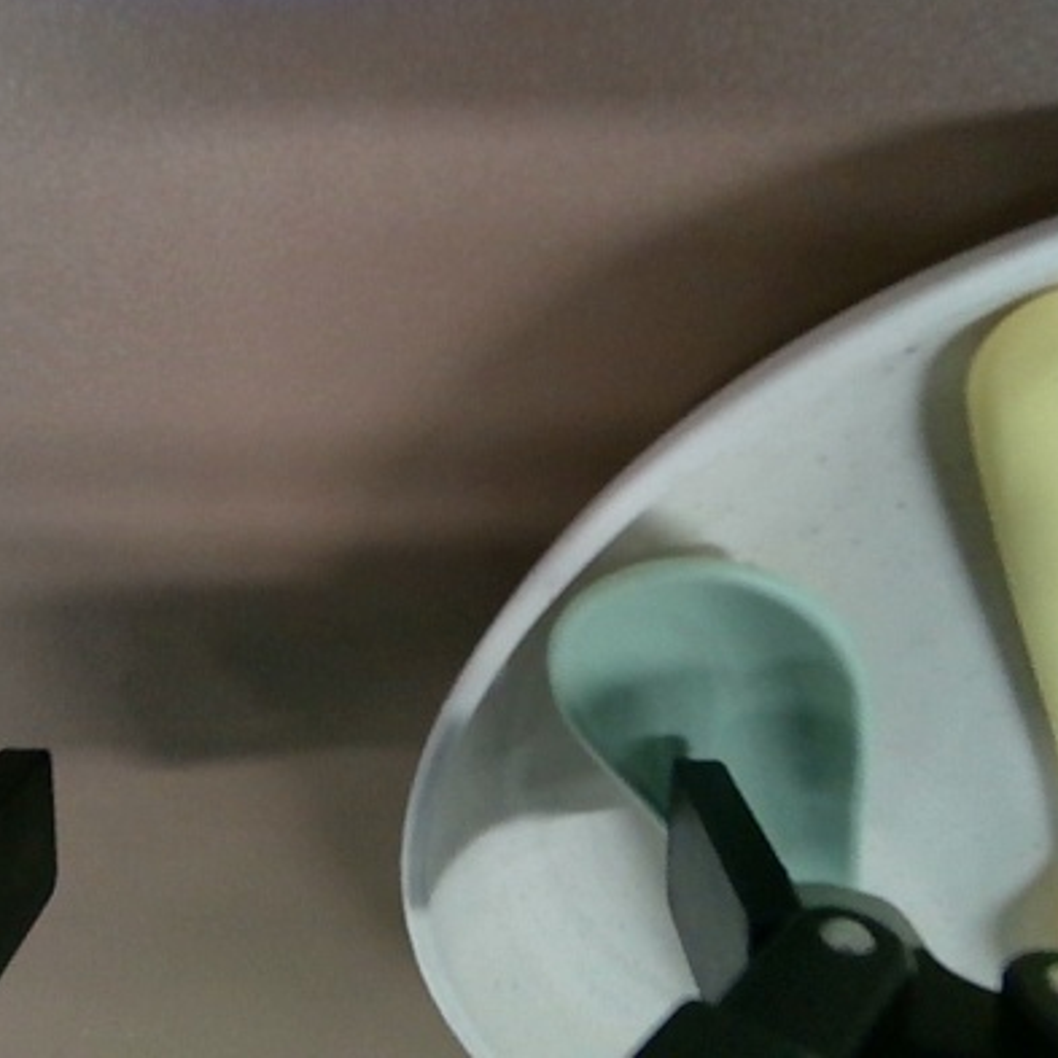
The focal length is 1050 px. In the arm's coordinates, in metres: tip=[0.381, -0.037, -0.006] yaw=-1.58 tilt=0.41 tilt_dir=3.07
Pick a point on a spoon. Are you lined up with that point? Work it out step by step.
Spoon: pixel (685, 655)
Spot straight below the gripper: (363, 814)
Gap right in the picture ~ 0.045 m
Gap up in the picture ~ 0.039 m
Picture right, in the arm's axes = (cos(yaw), sin(yaw)) = (cos(-1.58), sin(-1.58)) = (-0.009, -1.000)
Picture up, in the arm's axes = (-sin(yaw), cos(yaw)) = (1.000, -0.009)
Move = gap right * picture right + gap up * picture up = 0.045 * (-0.009, -1.000) + 0.039 * (1.000, -0.009) = (0.039, -0.045) m
Target = tip + move = (0.381, -0.037) + (0.039, -0.045) = (0.420, -0.082) m
Distance to move = sqrt(0.039**2 + (-0.045)**2) = 0.060 m
Lined up (within 0.02 m)? 0.060 >= 0.02, so no
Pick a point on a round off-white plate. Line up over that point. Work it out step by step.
Round off-white plate: pixel (830, 472)
Spot straight below the gripper: (363, 814)
Gap right in the picture ~ 0.061 m
Gap up in the picture ~ 0.065 m
Picture right, in the arm's axes = (cos(yaw), sin(yaw)) = (cos(-1.58), sin(-1.58)) = (-0.009, -1.000)
Picture up, in the arm's axes = (-sin(yaw), cos(yaw)) = (1.000, -0.009)
Move = gap right * picture right + gap up * picture up = 0.061 * (-0.009, -1.000) + 0.065 * (1.000, -0.009) = (0.064, -0.062) m
Target = tip + move = (0.381, -0.037) + (0.064, -0.062) = (0.445, -0.099) m
Distance to move = sqrt(0.064**2 + (-0.062)**2) = 0.089 m
Lined up already (within 0.02 m)? 0.089 >= 0.02, so no
